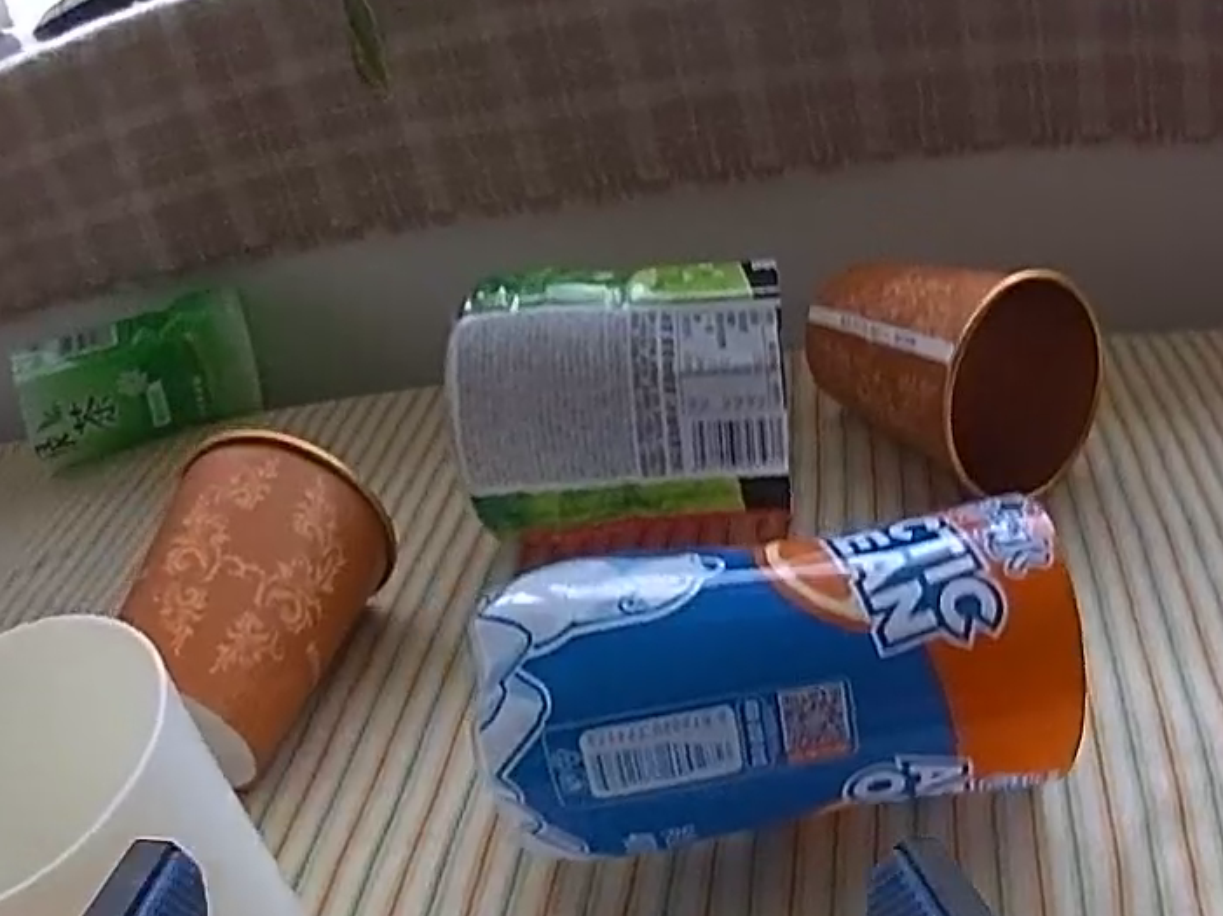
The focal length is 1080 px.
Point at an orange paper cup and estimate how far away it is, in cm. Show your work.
Pixel: (273, 546)
Edge pixels: (154, 539), (336, 653)
Apparent span = sqrt((336 - 154)**2 + (653 - 539)**2) = 215 px
Actual span ~ 6.0 cm
Distance = focal length * actual span / apparent span = 1080 * 6.0 / 215 = 30.1 cm
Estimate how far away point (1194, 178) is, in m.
0.379
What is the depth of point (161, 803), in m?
0.162
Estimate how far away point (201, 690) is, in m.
0.255
